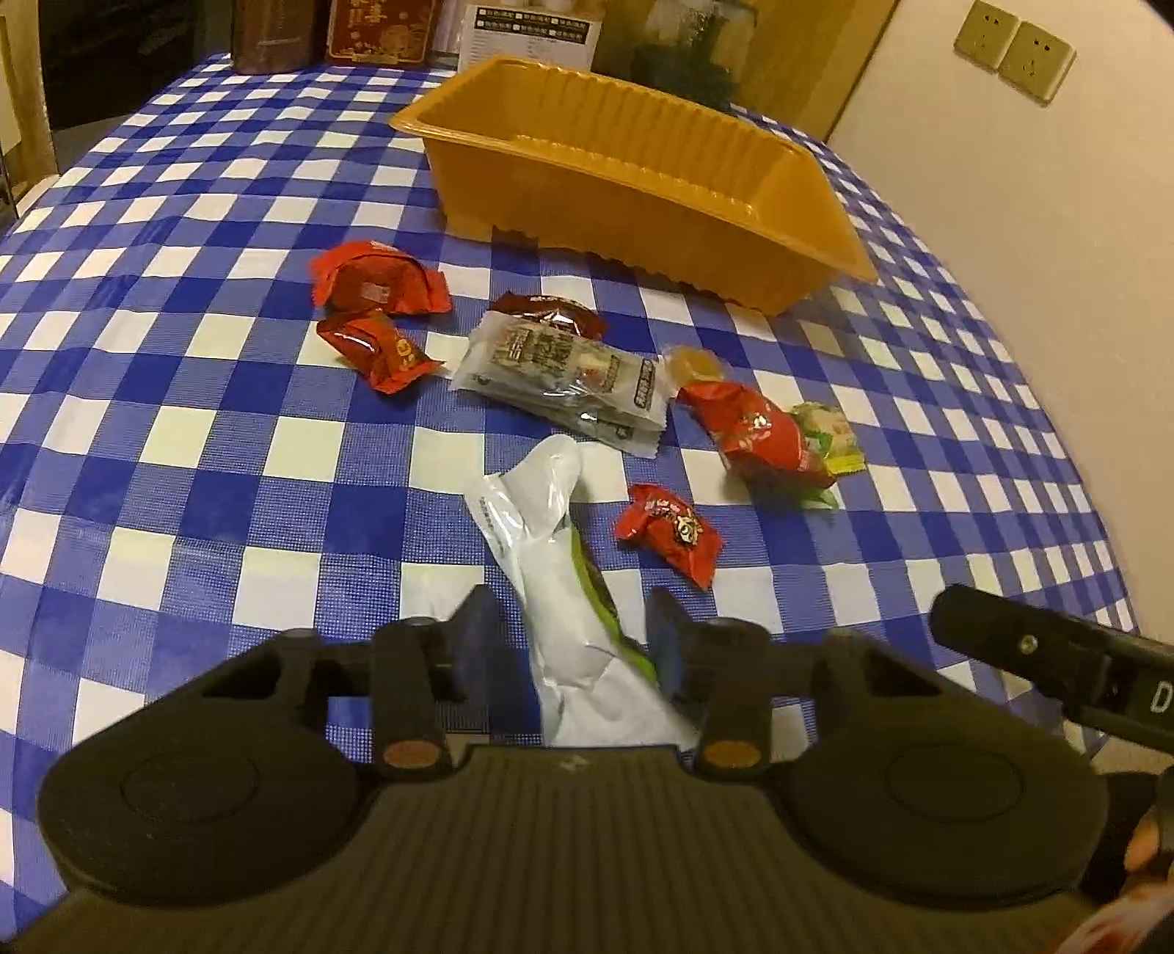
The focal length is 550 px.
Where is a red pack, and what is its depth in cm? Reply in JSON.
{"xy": [658, 518], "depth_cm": 19.1}
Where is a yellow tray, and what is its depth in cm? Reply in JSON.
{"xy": [650, 200], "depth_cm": 25.4}
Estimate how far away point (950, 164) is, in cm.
46.0
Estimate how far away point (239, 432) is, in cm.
18.3
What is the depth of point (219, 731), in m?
0.055
